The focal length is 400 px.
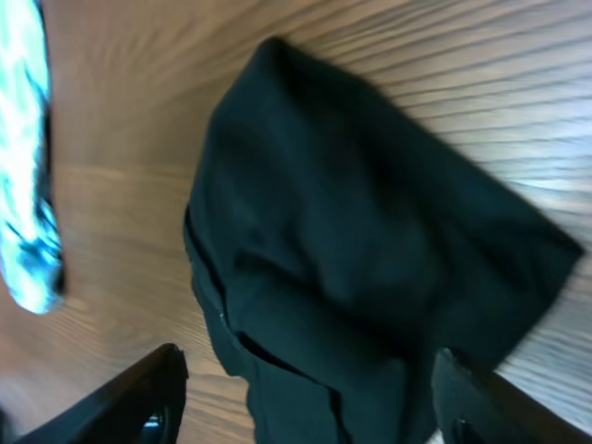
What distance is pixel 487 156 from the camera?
7.71 inches

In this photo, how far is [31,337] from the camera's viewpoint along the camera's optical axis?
60.2cm

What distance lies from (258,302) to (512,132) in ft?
0.48

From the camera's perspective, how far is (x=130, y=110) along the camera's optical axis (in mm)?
389

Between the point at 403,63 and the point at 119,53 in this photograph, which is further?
the point at 119,53

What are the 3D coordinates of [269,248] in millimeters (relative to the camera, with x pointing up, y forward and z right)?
(-12, 188, -12)

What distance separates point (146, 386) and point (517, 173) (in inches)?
7.24

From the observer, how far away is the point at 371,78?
9.08 inches

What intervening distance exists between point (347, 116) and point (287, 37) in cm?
8.3

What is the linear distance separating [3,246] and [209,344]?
0.43 m

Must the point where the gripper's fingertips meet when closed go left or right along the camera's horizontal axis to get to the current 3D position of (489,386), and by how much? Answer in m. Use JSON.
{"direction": "right", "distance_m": 0.032}

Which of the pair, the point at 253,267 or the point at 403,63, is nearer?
the point at 253,267

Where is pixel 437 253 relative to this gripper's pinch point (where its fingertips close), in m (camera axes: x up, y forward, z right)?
(0.020, 0.082, 0.060)

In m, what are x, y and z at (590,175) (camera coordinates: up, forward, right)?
(0.020, 0.170, 0.129)

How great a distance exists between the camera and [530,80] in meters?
0.18

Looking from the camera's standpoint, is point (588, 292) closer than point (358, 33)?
Yes

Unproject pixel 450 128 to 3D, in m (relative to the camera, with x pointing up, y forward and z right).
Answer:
(0.049, 0.206, 0.081)

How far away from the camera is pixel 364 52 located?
23.2 cm

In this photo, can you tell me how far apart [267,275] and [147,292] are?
251 millimetres

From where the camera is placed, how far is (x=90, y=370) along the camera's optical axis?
0.49 meters

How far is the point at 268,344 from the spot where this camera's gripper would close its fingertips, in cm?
9.7

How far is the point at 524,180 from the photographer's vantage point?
7.35 inches

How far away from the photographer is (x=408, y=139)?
0.705ft

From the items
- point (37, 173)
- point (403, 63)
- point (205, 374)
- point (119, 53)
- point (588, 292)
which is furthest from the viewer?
point (37, 173)

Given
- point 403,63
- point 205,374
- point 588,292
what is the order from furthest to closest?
point 205,374
point 403,63
point 588,292

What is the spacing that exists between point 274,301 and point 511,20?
0.567ft

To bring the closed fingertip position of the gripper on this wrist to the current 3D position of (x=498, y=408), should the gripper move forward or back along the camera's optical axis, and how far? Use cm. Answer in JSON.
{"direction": "back", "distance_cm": 3.1}
